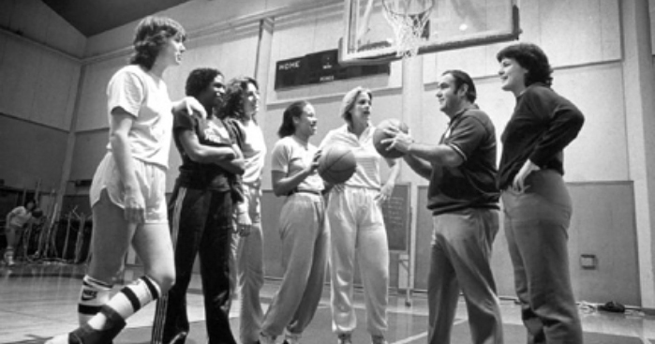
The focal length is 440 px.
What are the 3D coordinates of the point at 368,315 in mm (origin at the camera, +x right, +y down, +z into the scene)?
(269, 937, 2879)

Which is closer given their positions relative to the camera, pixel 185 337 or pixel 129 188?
pixel 129 188

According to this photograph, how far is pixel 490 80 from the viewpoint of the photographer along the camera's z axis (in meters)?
7.90

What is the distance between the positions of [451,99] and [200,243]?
165 cm

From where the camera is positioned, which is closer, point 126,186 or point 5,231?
point 126,186

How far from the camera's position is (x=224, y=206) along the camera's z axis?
2.52 meters

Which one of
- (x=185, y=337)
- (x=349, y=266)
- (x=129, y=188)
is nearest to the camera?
(x=129, y=188)

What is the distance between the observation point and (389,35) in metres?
7.09

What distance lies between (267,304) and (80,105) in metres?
12.3

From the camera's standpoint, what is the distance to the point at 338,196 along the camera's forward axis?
3092 mm

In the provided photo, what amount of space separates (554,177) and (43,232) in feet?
46.0

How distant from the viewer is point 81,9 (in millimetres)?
13508

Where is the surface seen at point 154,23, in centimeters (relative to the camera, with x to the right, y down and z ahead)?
(-83, -71, 212)

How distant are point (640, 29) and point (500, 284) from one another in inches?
182

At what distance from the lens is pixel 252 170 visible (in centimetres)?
307

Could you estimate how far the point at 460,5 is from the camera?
6.49 meters

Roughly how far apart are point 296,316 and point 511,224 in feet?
4.93

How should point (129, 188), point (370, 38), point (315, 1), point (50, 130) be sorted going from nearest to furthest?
point (129, 188) < point (370, 38) < point (315, 1) < point (50, 130)

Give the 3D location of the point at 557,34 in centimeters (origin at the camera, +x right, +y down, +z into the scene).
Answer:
(393, -236, 754)

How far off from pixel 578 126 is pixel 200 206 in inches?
76.2

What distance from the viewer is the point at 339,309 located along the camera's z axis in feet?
9.58

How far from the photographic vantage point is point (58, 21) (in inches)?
551

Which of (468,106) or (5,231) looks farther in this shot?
(5,231)
